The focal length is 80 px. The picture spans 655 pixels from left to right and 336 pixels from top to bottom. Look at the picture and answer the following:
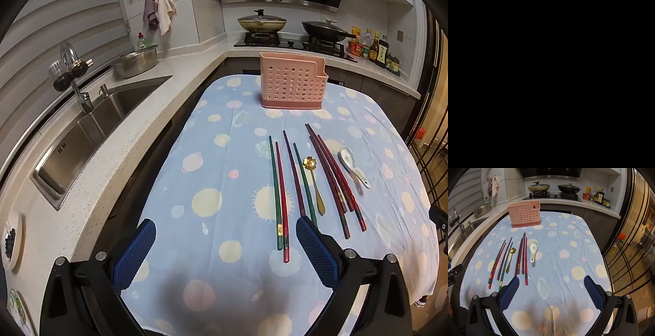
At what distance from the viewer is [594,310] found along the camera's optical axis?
0.179 meters

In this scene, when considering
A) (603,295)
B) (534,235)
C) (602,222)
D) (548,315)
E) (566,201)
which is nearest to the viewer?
(603,295)

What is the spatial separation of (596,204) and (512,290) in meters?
1.187

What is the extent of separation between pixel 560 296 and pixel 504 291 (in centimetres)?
18.2

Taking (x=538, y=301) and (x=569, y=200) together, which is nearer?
(x=538, y=301)

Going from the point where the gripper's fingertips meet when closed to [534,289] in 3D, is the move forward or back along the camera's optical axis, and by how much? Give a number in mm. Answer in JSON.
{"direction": "forward", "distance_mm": 97}

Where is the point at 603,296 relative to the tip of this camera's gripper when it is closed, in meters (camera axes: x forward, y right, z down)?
(-0.067, 0.053, 0.007)

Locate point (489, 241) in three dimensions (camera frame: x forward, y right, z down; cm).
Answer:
(36.2, -37.1, -8.1)

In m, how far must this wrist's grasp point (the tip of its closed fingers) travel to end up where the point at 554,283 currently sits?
0.125

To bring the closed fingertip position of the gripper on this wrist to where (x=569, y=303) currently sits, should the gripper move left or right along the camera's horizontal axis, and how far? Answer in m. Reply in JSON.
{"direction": "right", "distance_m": 0.050}

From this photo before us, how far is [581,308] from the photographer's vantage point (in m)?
0.187

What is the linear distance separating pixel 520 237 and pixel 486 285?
0.919ft

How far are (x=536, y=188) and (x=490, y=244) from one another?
2.949ft

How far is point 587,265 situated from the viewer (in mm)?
289

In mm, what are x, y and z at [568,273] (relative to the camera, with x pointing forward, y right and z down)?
(265, 55, 63)

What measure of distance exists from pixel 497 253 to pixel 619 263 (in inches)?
68.26

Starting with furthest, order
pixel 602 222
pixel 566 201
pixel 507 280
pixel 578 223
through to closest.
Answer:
pixel 602 222
pixel 566 201
pixel 578 223
pixel 507 280

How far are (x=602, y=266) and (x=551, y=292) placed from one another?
234mm

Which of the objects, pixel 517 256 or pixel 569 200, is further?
pixel 569 200

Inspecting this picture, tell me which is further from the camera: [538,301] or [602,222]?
[602,222]

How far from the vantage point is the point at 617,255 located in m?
0.900

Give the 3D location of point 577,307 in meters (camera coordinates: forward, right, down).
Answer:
(0.190, 0.073, 0.155)

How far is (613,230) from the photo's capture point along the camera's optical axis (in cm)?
85.8

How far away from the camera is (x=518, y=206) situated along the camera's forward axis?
0.341 m

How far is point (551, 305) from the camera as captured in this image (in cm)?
19.6

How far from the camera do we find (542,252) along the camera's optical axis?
32.0 cm

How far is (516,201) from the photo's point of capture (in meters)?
0.785
